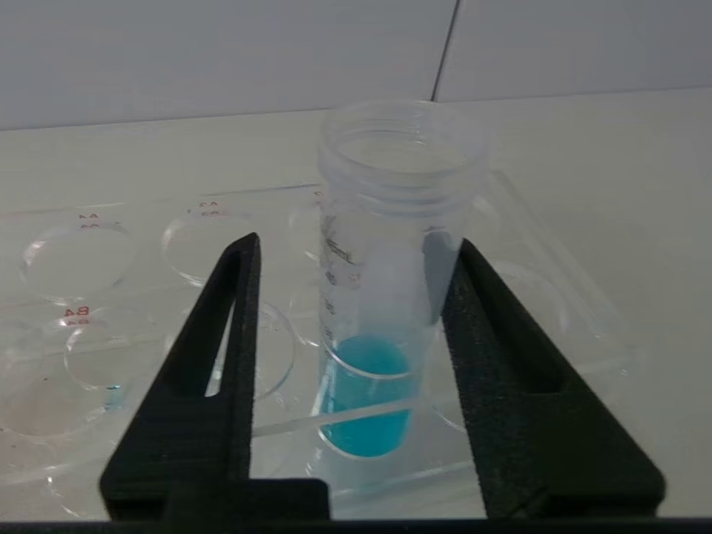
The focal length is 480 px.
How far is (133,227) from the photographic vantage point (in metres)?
0.24

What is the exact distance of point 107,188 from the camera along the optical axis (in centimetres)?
25.5

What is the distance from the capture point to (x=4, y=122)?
276 mm

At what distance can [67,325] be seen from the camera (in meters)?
0.19

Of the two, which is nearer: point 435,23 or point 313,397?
point 313,397

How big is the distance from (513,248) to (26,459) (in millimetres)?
239

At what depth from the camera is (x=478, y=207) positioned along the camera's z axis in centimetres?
28.6

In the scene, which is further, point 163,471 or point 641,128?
point 641,128

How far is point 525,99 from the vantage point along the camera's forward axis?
0.39 meters

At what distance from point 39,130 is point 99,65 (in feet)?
0.20

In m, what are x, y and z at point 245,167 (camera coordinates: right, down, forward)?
(-0.067, -0.060, 0.283)

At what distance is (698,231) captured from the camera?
297 millimetres

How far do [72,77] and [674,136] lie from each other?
0.42 m

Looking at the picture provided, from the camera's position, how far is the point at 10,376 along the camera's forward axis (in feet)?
0.56

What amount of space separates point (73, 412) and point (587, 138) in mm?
359

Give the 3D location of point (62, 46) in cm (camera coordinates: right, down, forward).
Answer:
(-16.9, -12.7, 25.7)

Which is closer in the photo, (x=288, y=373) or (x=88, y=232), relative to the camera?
(x=288, y=373)
